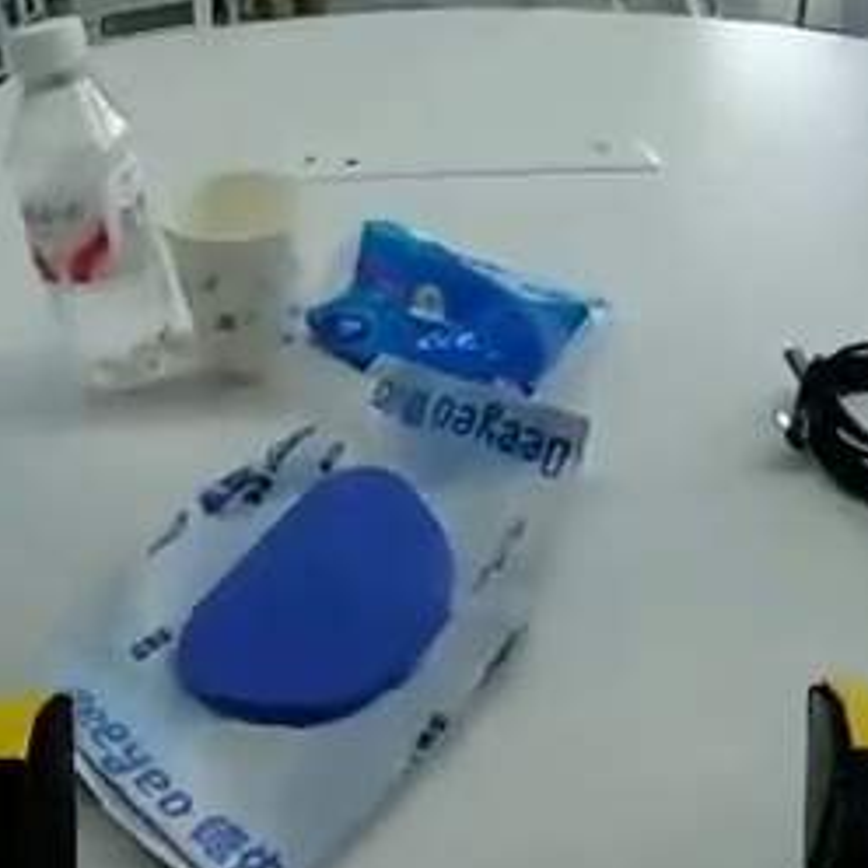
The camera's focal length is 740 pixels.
Give me the direct distance from the paper cup located at column 232, row 225 to the smaller blue packet located at column 421, row 302. Use a full sentence.
=> The distance from the paper cup located at column 232, row 225 to the smaller blue packet located at column 421, row 302 is 0.104 metres.
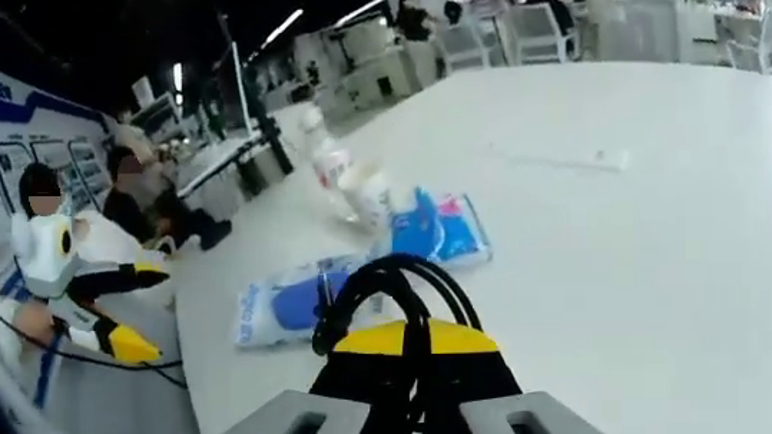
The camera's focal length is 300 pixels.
Give me the direct distance from the paper cup located at column 361, row 185 to the plastic bottle located at column 330, row 158. Use a full sentence.
=> The distance from the paper cup located at column 361, row 185 to the plastic bottle located at column 330, row 158 is 0.077 metres.
